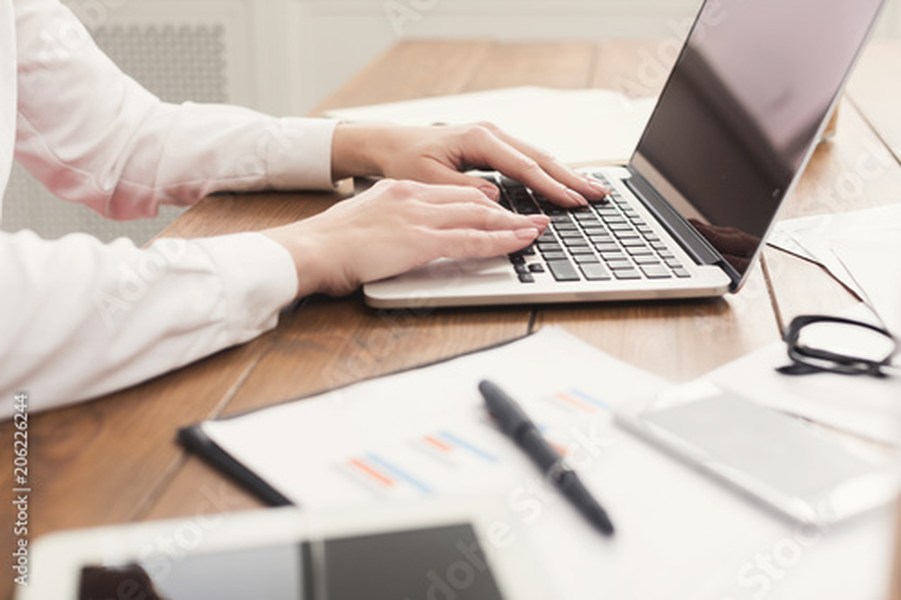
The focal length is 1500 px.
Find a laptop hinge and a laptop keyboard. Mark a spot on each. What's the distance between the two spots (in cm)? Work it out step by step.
Laptop hinge: pixel (680, 227), depth ≈ 104.1 cm
Laptop keyboard: pixel (588, 240), depth ≈ 101.4 cm
Offset in the image plane ≈ 6.7 cm
Depth offset = 104.1 − 101.4 = 2.7 cm
Total distance = √(offset in the image plane² + depth offset²) = √(6.7² + 2.7²) = 7.2 cm
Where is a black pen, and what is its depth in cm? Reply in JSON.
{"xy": [543, 454], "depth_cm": 76.1}
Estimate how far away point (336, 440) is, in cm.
78.0
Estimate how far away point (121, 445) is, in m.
0.792
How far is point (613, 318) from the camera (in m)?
0.931
